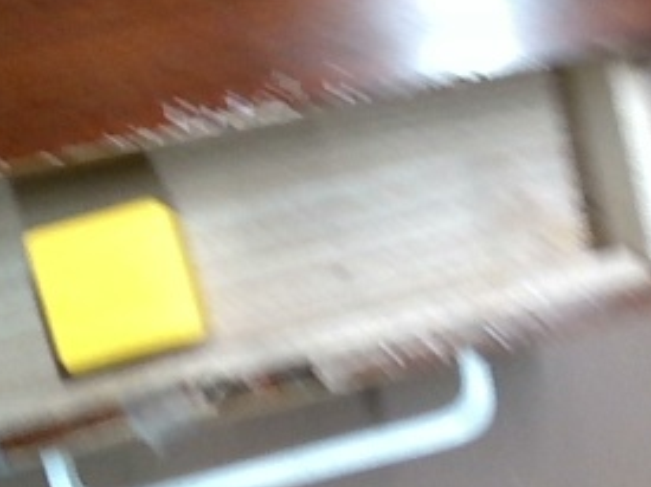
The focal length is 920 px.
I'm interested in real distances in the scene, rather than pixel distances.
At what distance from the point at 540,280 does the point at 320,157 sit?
10.2 cm

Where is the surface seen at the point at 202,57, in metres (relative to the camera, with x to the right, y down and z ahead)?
(-0.036, -0.055, 0.285)

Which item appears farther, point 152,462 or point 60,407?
point 152,462

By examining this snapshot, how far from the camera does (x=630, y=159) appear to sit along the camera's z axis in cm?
34.9

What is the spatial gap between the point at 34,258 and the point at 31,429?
60 mm

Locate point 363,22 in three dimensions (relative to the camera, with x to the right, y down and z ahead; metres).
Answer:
(0.012, -0.067, 0.286)

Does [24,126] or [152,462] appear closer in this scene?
[24,126]

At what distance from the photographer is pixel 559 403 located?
490 millimetres

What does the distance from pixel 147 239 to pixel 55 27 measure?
80 mm

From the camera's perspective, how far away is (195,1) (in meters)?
0.287

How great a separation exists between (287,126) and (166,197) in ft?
0.182

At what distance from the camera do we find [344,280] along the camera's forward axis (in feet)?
1.217

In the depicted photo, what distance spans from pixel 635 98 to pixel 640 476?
9.43 inches

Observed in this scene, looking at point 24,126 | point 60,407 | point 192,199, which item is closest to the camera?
point 24,126

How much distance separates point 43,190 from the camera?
0.373m

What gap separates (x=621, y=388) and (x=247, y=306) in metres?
0.236

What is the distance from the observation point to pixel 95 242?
1.088 ft

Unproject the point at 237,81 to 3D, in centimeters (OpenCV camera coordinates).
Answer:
(-2.6, -4.8, 28.5)

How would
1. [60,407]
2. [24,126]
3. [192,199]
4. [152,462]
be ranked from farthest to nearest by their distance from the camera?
1. [152,462]
2. [192,199]
3. [60,407]
4. [24,126]

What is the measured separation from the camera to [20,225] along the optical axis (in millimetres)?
373

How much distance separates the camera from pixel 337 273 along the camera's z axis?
37.1 centimetres

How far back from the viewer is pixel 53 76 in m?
0.285

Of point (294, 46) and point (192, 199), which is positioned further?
point (192, 199)
